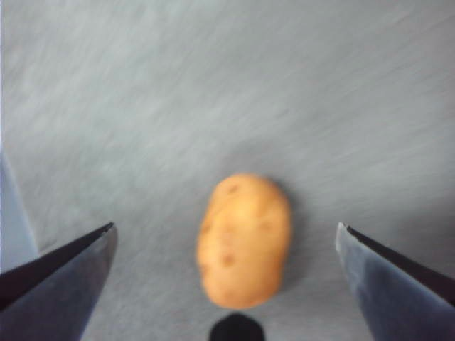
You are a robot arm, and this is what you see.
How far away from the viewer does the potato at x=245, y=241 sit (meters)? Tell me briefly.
Approximately 0.201 m.
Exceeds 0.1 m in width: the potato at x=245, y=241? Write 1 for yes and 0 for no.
0
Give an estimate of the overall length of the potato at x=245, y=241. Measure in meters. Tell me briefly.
Estimated 0.091 m.
